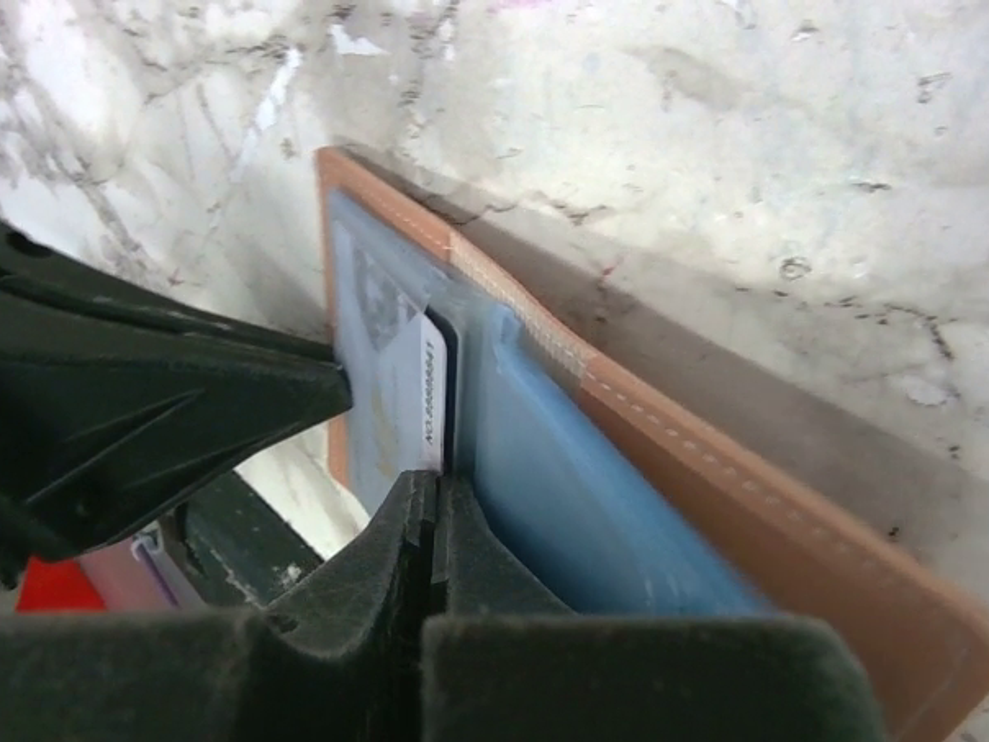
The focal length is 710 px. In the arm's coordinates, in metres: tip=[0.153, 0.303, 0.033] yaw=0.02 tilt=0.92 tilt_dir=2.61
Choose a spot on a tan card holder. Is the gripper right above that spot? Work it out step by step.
Tan card holder: at (819, 564)
Going straight down, the gripper lands at: (510, 453)
Offset right in the picture ≈ 0.072 m
Offset up in the picture ≈ 0.019 m (as if seen from straight overhead; perspective puts the point's pixel below the landing spot)
Picture right, in the arm's axes = (cos(yaw), sin(yaw)) = (cos(0.02), sin(0.02)) = (1.000, 0.020)
Picture up, in the arm's axes = (-sin(yaw), cos(yaw)) = (-0.020, 1.000)
Move = offset right * picture right + offset up * picture up = 0.072 * (1.000, 0.020) + 0.019 * (-0.020, 1.000) = (0.072, 0.020) m
Target = tip + move = (0.153, 0.303) + (0.072, 0.020) = (0.225, 0.323) m
Length of the move = sqrt(0.072^2 + 0.020^2) = 0.075 m
Lined up (within 0.02 m)? 0.075 >= 0.02, so no
